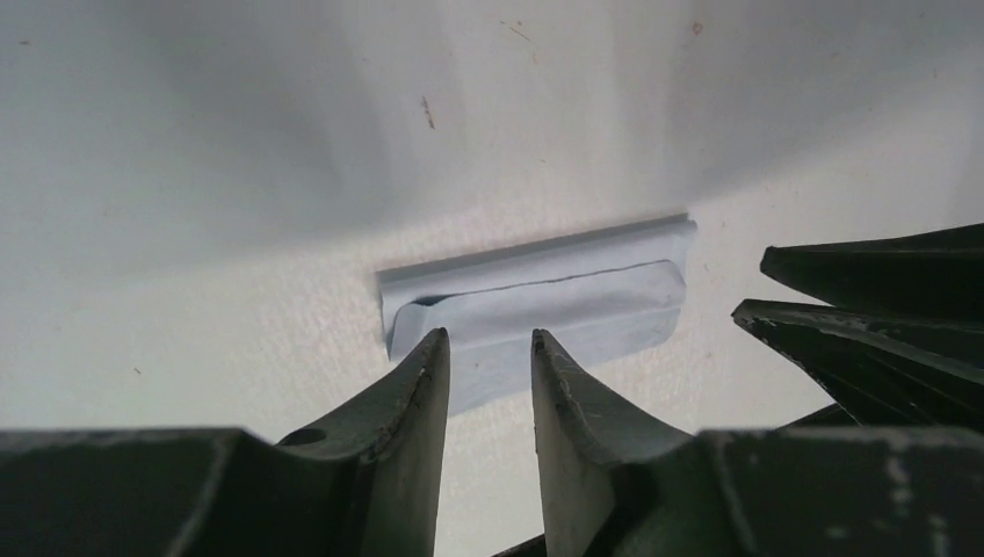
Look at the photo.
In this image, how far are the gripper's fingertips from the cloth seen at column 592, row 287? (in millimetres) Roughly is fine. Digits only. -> 80
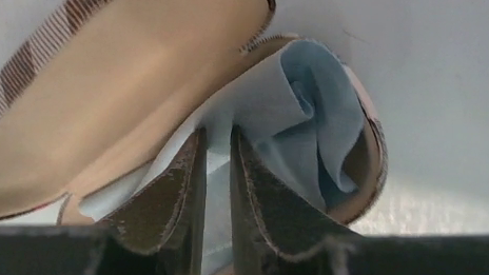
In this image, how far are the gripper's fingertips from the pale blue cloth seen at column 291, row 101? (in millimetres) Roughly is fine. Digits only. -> 33
